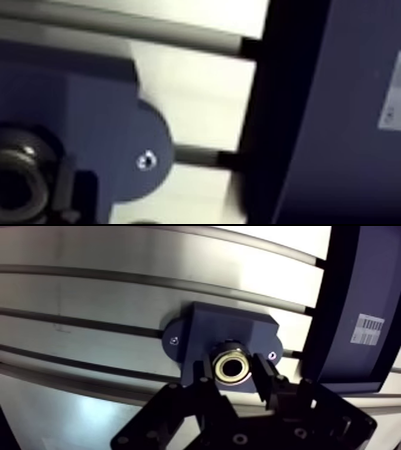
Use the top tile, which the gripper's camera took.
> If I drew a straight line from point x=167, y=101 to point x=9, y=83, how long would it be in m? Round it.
Approximately 0.07 m.
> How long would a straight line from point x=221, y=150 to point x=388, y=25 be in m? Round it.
Looks like 0.09 m.
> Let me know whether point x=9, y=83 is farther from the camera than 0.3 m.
No.
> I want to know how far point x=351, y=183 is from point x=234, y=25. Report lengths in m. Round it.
That's roughly 0.09 m.
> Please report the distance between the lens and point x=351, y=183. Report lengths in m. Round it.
Roughly 0.24 m.
